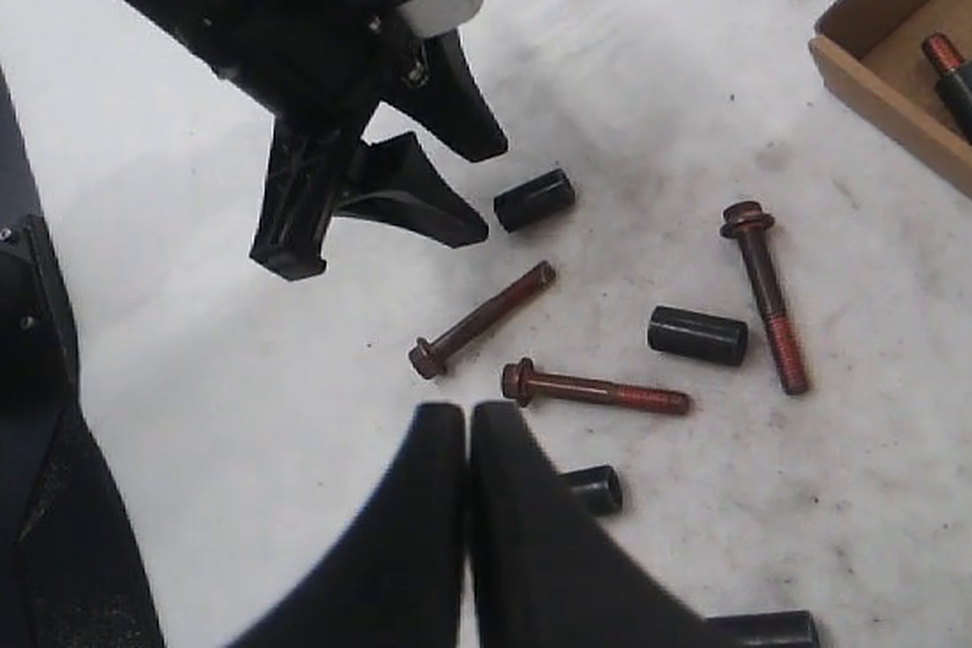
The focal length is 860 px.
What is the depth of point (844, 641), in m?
0.282
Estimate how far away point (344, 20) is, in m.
0.291
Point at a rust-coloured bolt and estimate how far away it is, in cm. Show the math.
Pixel: (745, 219)
Edge pixels: (742, 201), (781, 384)
Span in pixels = √((781 − 742)² + (384 − 201)²) = 187 px
Physical span ≈ 7.0 cm
Distance = focal length × physical span / span in pixels = 860 × 7.0 / 187 = 32.2 cm
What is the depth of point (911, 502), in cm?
28.8
